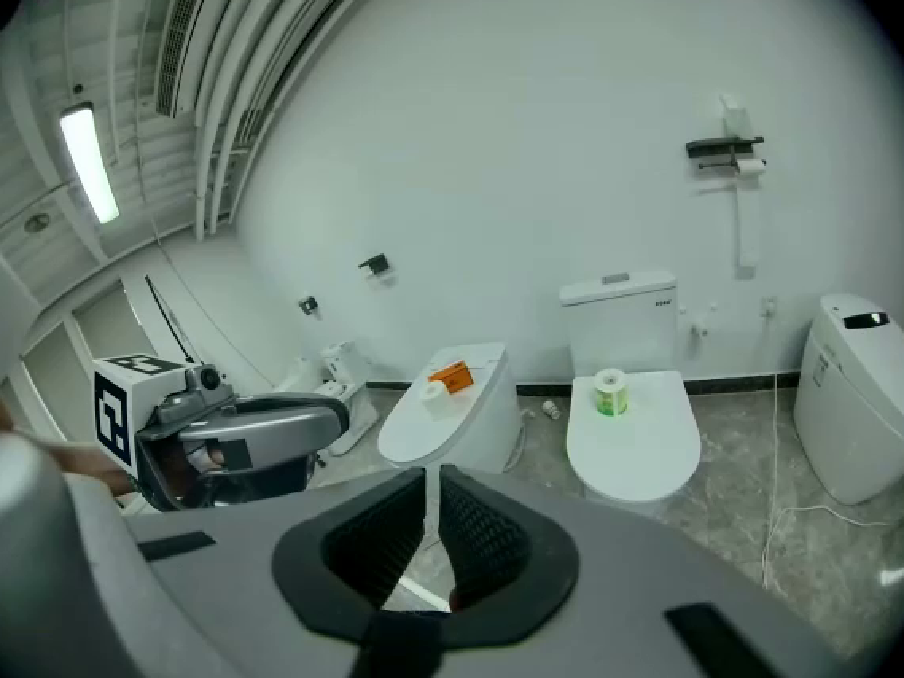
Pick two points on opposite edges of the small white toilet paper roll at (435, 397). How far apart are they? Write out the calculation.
Real size ≈ 13.7 cm
Edge pixels: (427, 383), (446, 416)
Size in the image = √((446 − 427)² + (416 − 383)²) = 38 px
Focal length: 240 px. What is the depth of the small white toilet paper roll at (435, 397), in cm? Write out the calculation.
Distance = focal length × real size ÷ size in the image = 240 × 13.7 ÷ 38 = 86.5 cm
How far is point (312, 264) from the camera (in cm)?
191.5
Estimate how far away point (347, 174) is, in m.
1.260
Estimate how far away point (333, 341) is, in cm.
239.8
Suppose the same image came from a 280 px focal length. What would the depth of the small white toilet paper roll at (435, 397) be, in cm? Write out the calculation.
Distance = focal length × real size ÷ size in the image = 280 × 13.7 ÷ 38 = 100.9 cm
